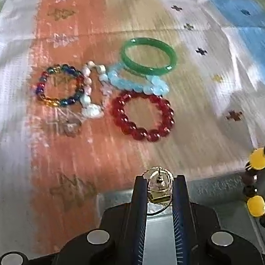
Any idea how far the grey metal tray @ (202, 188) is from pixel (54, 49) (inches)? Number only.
10.5
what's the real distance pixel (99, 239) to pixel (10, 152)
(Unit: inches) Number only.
8.0
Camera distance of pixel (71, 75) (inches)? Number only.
12.8
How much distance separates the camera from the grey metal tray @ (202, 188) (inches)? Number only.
7.6
